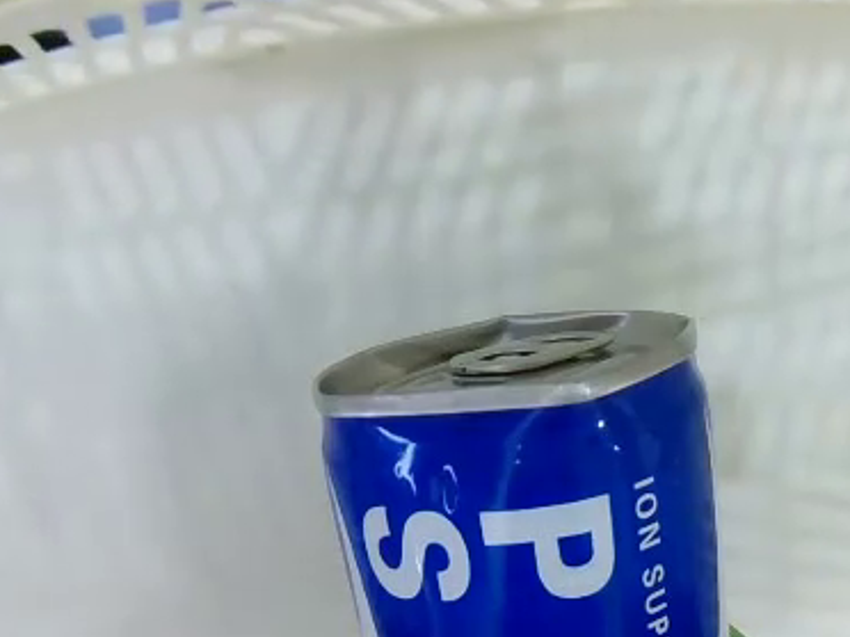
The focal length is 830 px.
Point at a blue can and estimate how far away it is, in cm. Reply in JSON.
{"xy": [522, 476], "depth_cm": 8.7}
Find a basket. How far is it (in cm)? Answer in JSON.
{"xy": [188, 110], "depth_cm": 18.7}
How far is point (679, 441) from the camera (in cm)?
9.4
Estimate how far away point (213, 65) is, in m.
0.185
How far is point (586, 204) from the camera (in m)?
0.205
